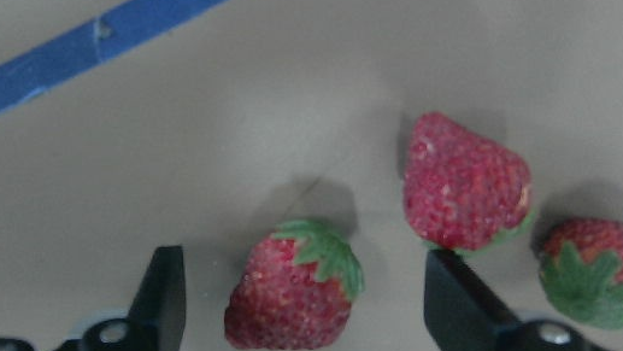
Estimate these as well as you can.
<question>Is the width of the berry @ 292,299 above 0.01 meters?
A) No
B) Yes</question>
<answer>B</answer>
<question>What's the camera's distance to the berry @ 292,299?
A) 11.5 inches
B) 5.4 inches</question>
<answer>B</answer>
